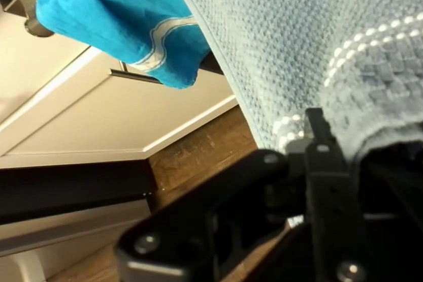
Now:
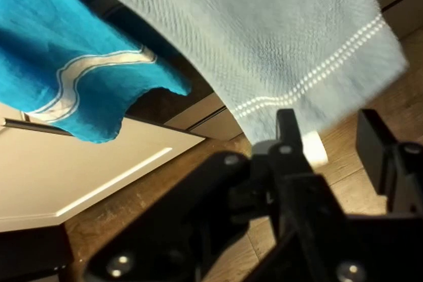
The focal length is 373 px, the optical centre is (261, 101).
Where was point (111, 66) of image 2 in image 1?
[190, 25]
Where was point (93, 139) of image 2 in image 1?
[176, 85]
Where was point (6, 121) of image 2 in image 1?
[112, 71]
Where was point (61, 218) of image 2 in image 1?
[146, 153]
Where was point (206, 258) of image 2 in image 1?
on the gripper
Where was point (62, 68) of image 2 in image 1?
[154, 29]
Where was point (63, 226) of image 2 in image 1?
[148, 161]
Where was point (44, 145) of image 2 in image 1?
[136, 91]
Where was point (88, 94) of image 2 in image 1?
[172, 49]
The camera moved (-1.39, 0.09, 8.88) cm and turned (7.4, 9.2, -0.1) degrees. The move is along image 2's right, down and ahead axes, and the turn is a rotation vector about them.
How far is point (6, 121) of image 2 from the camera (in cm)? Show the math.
In image 1: (112, 71)
Lens distortion: small
With the camera's turn undone = (112, 71) rotated by (-7.4, -9.2, 0.1) degrees = (37, 119)
Disparity in x = 37 − 6 = 31 px
Pixels from centre = 37 − 261 = -224 px
Depth = (focal length × move right − pixels from centre × move ahead) / disparity = (373 × (-1.39) − (-224) × 8.88) / 31 = (-518.47 − (-1989.12)) / 31 = 1470.65 / 31 = 47.4 cm
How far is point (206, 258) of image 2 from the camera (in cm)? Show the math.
In image 1: it moves with the camera, so can't triangulate
Estimated depth ≈ 10.2 cm
